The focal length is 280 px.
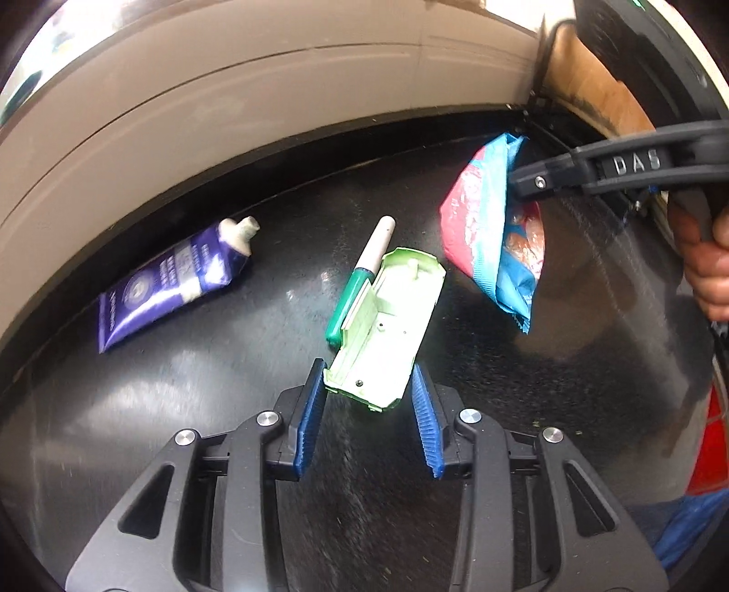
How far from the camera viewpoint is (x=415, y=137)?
0.813 ft

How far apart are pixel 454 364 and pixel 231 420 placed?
12.3 centimetres

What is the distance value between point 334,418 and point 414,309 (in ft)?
0.22

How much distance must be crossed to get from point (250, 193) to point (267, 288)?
90 mm

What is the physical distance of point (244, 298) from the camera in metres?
0.16

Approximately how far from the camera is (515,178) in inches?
4.66

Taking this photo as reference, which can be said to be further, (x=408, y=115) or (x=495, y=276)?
(x=408, y=115)

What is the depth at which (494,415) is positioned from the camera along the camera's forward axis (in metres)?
0.13

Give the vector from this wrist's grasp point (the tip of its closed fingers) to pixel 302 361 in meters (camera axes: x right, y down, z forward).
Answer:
(-0.033, 0.000, 0.011)

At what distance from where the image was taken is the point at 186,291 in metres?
0.15

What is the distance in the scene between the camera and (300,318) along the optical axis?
15.4 cm

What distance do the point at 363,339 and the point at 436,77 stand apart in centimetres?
27.5

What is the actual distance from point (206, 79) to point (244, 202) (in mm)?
106

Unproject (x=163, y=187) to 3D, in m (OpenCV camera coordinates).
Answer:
(-0.155, -0.083, 0.161)

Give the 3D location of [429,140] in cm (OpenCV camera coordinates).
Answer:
(6.8, -16.5, 25.9)

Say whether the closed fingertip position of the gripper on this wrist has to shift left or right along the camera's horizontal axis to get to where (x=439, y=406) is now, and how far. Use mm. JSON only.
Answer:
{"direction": "right", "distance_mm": 24}

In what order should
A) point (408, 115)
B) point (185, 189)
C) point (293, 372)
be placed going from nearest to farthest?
point (293, 372), point (185, 189), point (408, 115)

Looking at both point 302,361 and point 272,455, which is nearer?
point 272,455

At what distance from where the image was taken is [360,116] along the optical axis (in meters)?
0.22

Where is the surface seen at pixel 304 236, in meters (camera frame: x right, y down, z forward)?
(-0.042, -0.041, 0.185)

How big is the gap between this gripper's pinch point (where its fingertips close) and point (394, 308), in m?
0.03

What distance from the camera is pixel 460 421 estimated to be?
7.3 centimetres

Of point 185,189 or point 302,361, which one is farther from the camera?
point 185,189

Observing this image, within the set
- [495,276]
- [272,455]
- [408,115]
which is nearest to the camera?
[272,455]

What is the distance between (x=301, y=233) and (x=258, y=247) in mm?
31

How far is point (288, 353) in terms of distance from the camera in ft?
0.47

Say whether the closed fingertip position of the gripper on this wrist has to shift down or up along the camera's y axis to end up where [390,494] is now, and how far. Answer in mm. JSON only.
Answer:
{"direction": "down", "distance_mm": 60}
